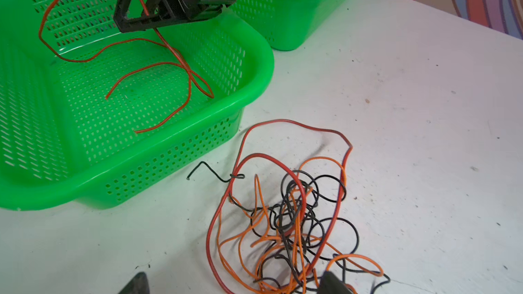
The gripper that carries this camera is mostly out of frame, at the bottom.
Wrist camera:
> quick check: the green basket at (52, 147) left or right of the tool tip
left
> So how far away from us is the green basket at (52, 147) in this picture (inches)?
9.9
